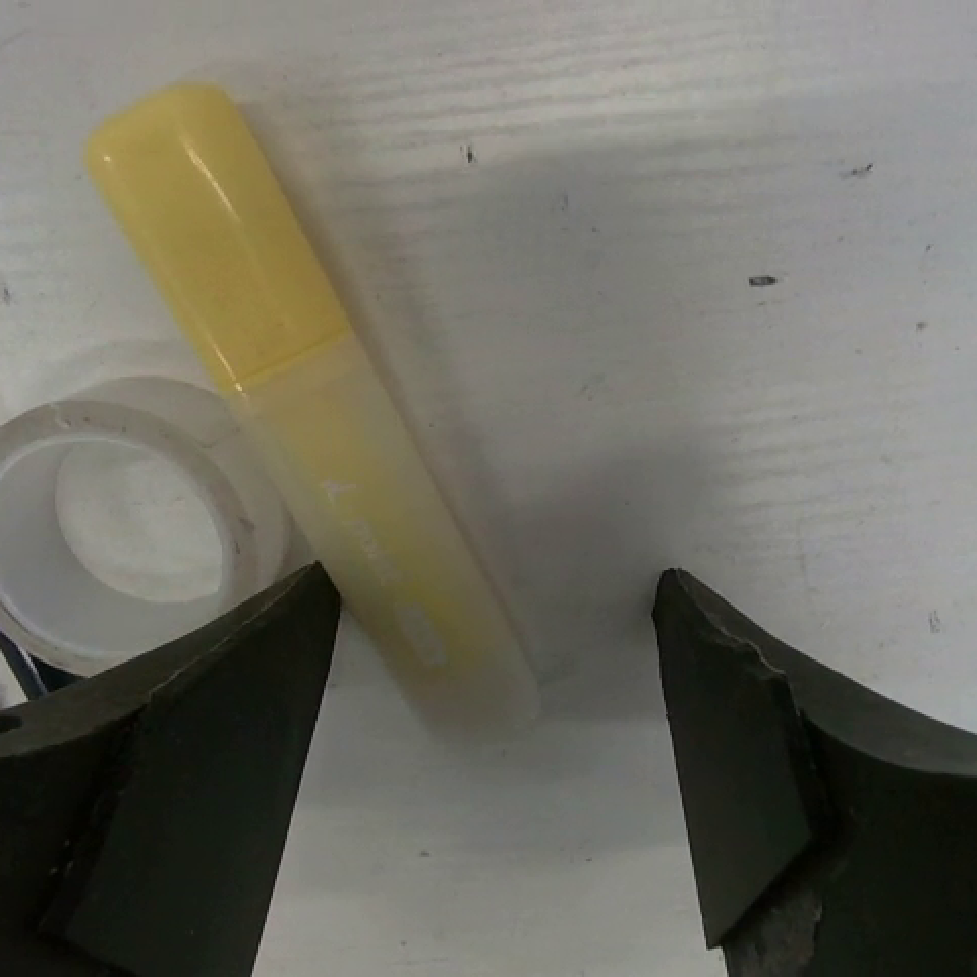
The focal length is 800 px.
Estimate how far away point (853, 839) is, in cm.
6.4
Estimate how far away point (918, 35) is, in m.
0.119
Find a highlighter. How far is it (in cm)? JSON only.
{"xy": [186, 182], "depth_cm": 11.2}
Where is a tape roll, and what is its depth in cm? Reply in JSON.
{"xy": [23, 570], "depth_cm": 13.7}
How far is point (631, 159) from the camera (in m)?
0.125
